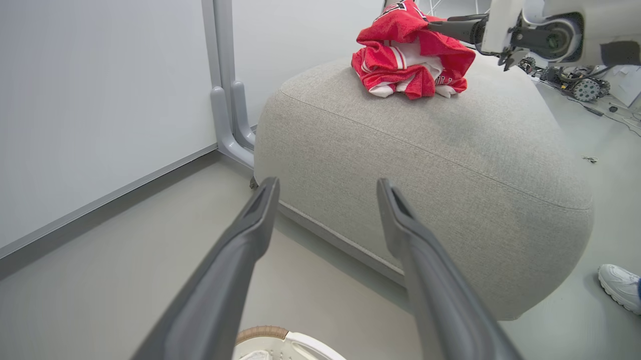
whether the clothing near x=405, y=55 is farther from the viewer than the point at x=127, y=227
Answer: No
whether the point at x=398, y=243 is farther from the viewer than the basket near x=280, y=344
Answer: No
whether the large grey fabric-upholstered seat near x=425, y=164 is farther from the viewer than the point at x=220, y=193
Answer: No
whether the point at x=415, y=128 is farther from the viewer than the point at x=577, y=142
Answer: No
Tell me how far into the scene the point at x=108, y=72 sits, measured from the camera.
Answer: 40.9cm
